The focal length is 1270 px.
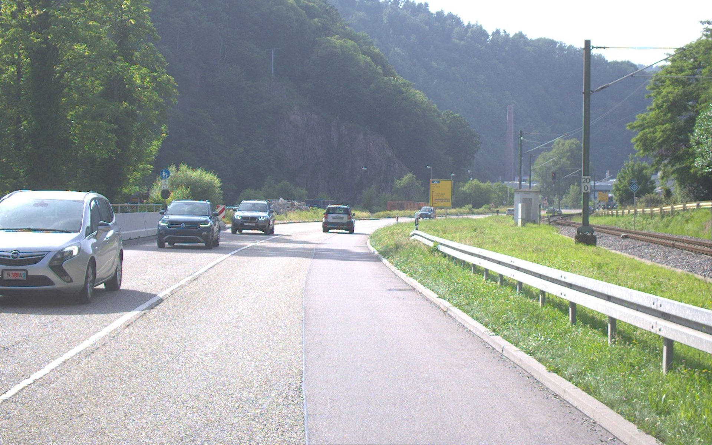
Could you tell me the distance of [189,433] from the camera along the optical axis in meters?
8.51

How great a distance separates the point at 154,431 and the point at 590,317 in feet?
24.3

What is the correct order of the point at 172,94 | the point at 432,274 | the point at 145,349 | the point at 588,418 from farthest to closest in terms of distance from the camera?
the point at 172,94, the point at 432,274, the point at 145,349, the point at 588,418

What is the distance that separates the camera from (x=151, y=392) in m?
10.4

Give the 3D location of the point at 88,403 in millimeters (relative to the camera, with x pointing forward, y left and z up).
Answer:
(9705, 2023, -1405)

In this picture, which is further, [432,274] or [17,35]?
[17,35]

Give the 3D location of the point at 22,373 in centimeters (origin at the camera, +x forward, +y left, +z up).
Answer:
(1139, 297, -139)

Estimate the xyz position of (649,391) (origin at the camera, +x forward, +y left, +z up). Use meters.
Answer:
(9.45, -2.20, -1.28)

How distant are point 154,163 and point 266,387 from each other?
6058 cm

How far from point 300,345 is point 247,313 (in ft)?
12.8

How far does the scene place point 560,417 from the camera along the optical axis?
30.3 ft

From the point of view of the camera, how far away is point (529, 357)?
39.8ft

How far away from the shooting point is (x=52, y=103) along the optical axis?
5831 centimetres

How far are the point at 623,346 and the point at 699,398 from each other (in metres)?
3.08

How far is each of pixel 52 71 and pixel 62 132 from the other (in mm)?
2936

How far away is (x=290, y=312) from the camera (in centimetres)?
1776

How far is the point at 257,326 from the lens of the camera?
623 inches

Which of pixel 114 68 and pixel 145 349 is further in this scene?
pixel 114 68

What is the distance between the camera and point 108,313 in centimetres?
1705

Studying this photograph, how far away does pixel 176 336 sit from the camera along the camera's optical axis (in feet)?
47.7

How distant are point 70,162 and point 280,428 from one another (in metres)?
51.7

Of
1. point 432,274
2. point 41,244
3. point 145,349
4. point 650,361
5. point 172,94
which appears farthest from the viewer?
point 172,94
